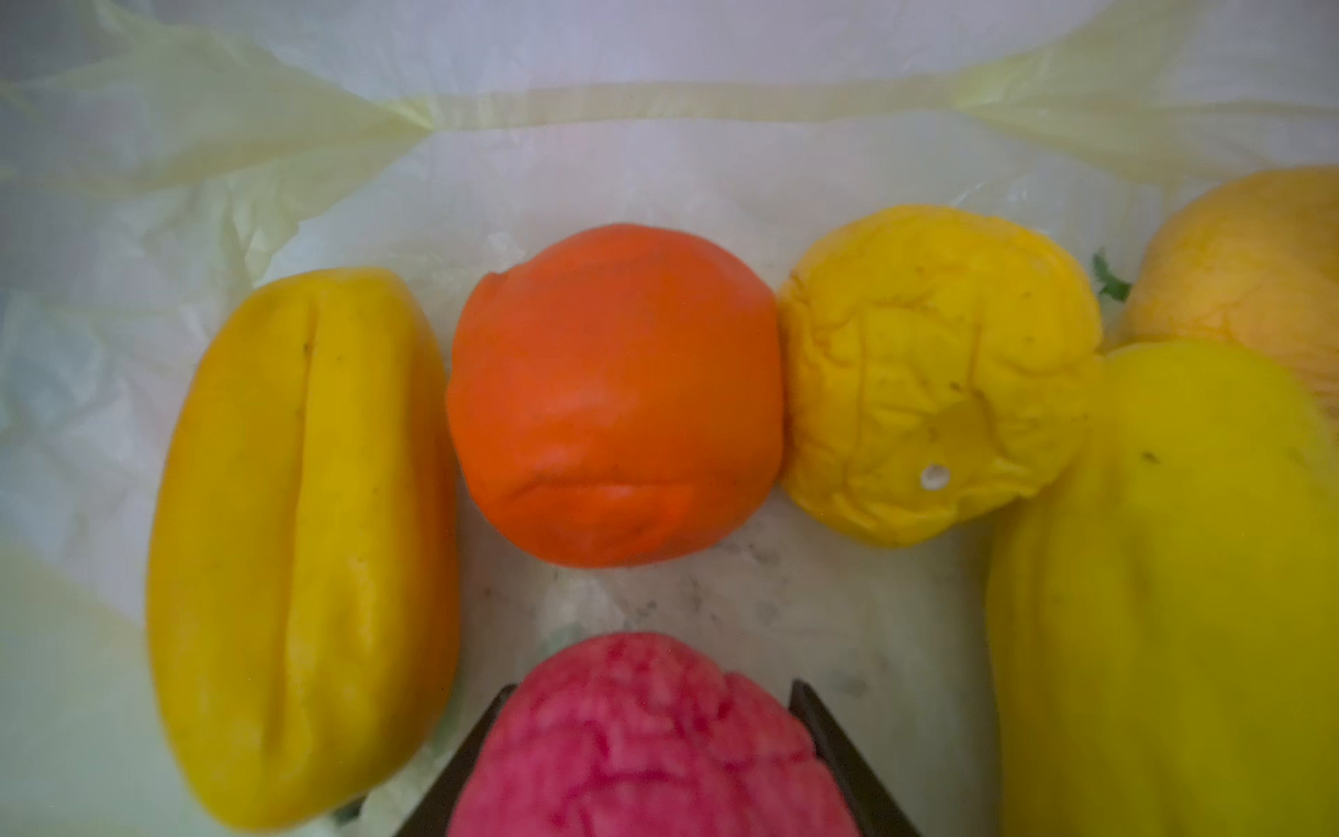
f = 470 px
Prompt: Someone wants to drag the fruit near (304, 608) to the orange near (616, 385). Do they drag it right or left in the picture? Answer in JSON.
Response: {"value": "right"}

Prompt: If the robot picked up the fruit near (304, 608), which horizontal direction would it need to carry it to reach the lemon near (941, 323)? Answer in JSON.
Response: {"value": "right"}

Prompt: Is the orange near (616, 385) wider than what fits between fingers that open to 5.3 centimeters? Answer in JSON.
Response: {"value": true}

